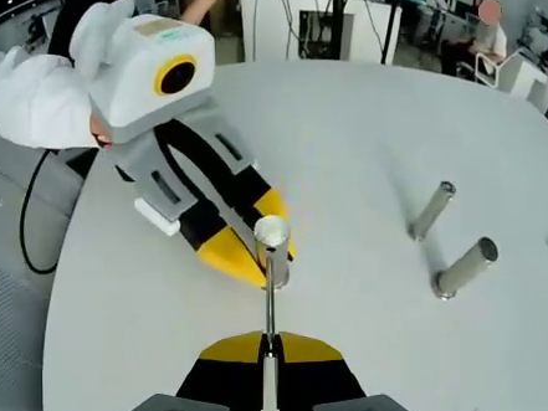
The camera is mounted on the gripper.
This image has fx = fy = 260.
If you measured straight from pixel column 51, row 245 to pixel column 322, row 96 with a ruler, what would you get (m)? 0.40 meters
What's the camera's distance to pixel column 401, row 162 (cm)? 27 centimeters
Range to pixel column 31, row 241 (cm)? 19 centimeters
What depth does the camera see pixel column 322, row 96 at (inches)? 14 inches
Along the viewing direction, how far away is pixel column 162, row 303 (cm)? 17 centimeters
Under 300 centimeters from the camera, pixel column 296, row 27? yep
